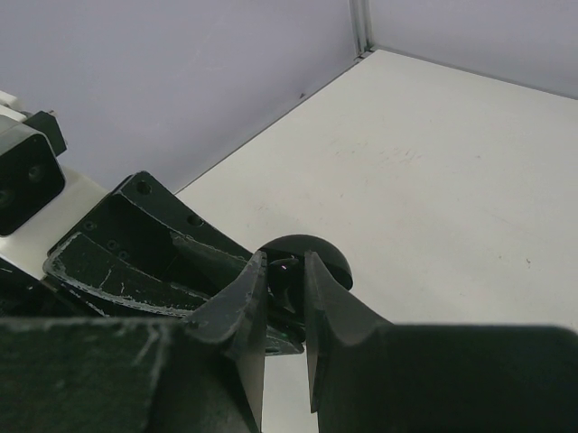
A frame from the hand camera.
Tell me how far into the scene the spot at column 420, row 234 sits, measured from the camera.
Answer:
Around 0.450 m.
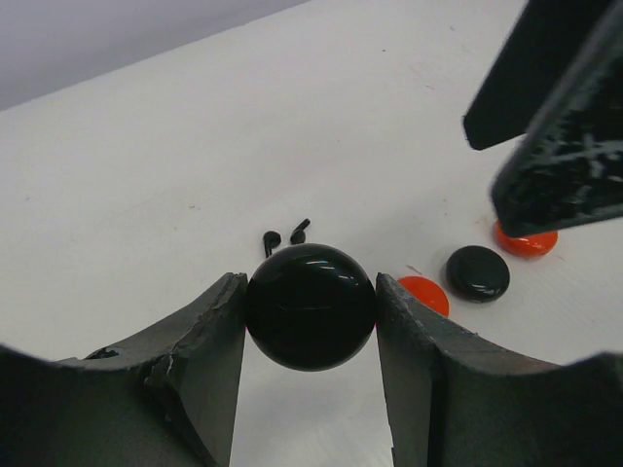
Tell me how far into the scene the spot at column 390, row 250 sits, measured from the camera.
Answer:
Around 0.337 m.
